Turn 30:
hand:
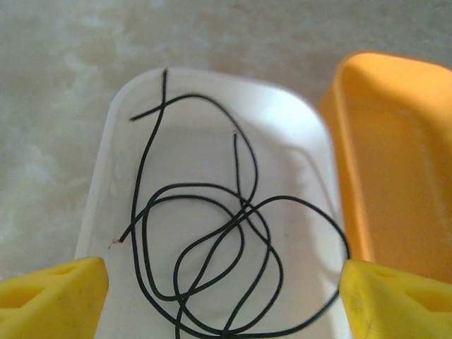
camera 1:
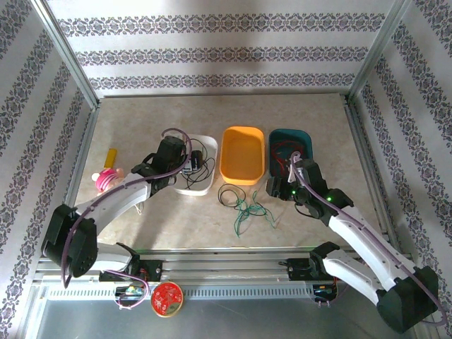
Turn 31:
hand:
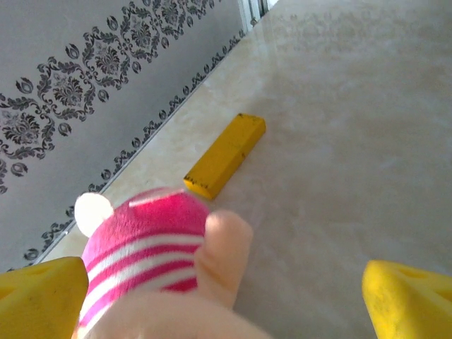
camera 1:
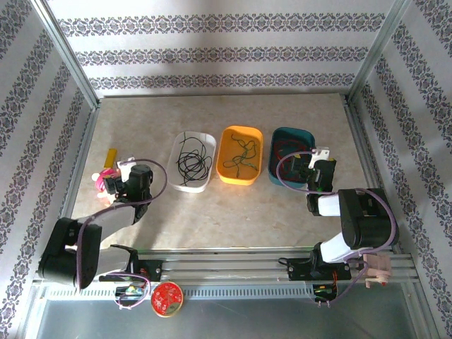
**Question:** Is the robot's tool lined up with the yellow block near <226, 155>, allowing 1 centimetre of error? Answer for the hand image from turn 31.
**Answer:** No.

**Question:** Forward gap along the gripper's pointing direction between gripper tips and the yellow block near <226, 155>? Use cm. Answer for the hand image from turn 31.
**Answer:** 15.6

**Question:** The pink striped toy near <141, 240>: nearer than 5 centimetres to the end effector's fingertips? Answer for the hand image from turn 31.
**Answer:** No.

